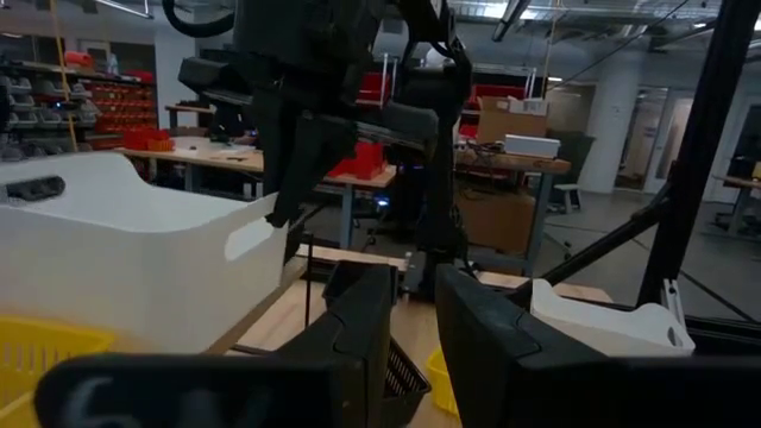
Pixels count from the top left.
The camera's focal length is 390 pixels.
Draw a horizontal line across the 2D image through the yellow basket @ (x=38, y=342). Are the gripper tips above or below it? above
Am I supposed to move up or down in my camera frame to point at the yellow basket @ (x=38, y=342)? down
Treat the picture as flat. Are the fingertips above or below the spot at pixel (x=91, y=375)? above
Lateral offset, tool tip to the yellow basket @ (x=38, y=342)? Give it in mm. left: 201 millimetres
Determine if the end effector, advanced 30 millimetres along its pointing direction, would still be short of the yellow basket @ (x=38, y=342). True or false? true
